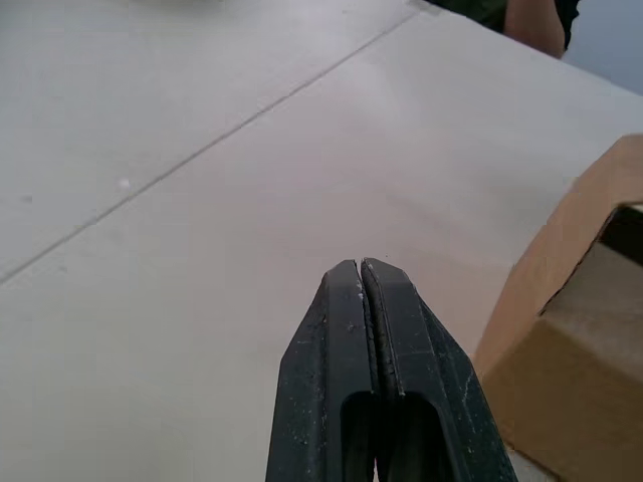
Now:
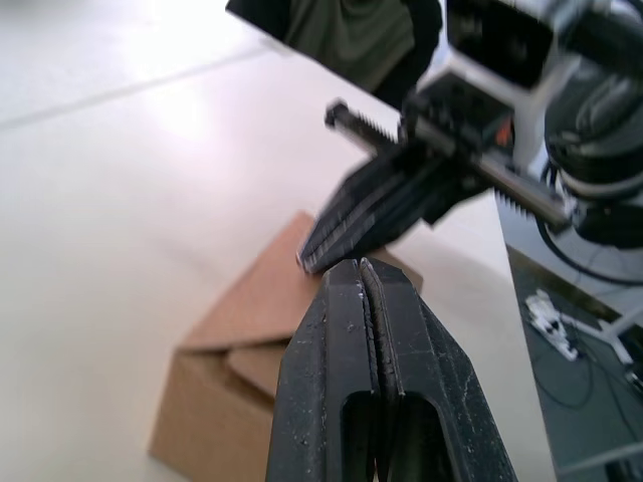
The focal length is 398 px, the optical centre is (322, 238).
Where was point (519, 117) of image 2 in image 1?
out of view
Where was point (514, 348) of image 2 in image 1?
out of view
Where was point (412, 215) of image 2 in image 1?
out of view
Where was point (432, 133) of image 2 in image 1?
out of view
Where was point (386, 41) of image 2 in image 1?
out of view
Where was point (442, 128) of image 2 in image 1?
out of view
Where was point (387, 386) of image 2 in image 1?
on the gripper
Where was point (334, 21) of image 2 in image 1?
out of view
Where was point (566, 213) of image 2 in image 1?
out of view
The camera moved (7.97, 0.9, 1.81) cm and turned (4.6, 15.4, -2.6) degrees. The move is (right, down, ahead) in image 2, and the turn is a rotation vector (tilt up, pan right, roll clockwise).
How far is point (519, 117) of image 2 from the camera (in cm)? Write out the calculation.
Same point in image 1: out of view, so can't triangulate
Depth by eye ≈ 15.8 cm
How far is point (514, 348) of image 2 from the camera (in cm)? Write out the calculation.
Same point in image 1: out of view, so can't triangulate
Depth by eye ≈ 29.5 cm
